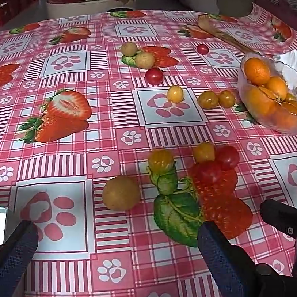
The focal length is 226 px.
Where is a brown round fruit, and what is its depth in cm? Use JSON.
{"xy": [121, 193], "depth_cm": 15.9}
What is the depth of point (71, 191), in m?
0.186
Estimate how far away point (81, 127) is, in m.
0.229
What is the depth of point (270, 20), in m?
0.385
